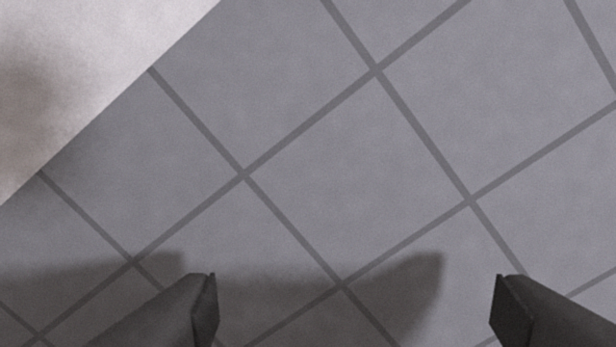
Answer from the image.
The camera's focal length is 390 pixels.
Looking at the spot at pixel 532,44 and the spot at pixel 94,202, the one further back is the spot at pixel 94,202.
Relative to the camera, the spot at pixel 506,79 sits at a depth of 12.5 centimetres.
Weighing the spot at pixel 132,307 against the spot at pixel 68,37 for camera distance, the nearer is the spot at pixel 68,37.
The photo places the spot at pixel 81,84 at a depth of 12.9 centimetres.
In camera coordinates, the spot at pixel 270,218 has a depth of 14.2 centimetres.
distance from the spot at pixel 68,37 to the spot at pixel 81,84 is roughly 1.5 centimetres
